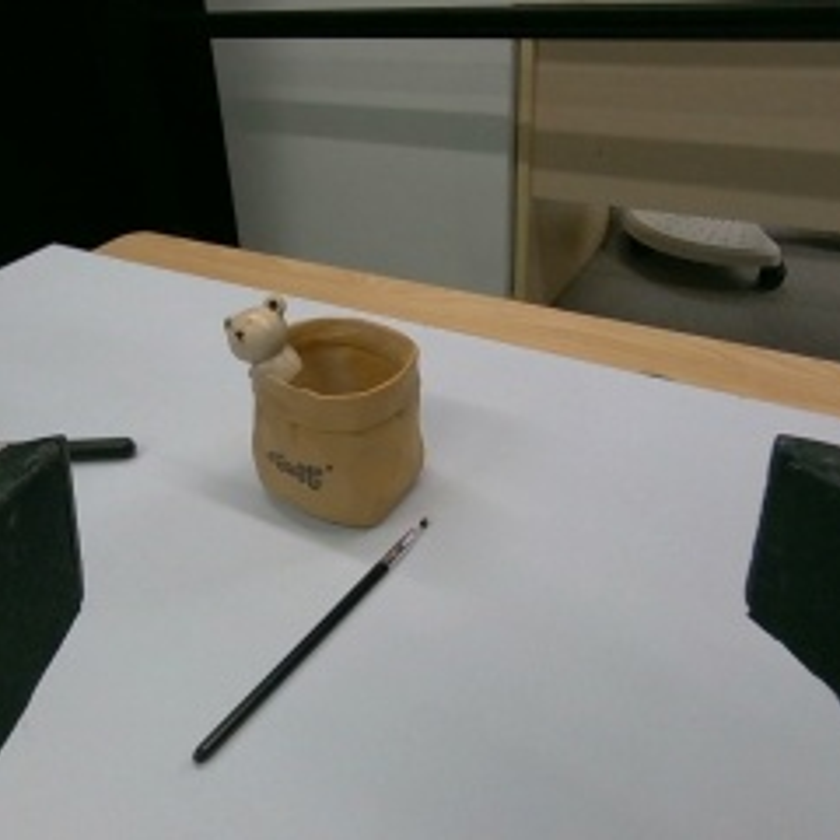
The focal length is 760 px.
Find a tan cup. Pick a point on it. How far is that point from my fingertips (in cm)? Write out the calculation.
Where the fingertips would meet: pixel (405, 464), depth ≈ 11.2 cm
Tan cup: pixel (337, 442), depth ≈ 33.2 cm
Forward = object depth − fingertip depth = 33.2 − 11.2 = 22.0 cm
Right of the fingertips ≈ -1.2 cm
Down from the fingertips ≈ 0.4 cm
Total distance = √(forward² + right² + down²) = √(22.0² + (-1.2)² + 0.4²) = 22.0 cm
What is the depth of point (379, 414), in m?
0.328
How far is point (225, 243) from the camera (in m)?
1.749
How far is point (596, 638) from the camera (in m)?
0.298
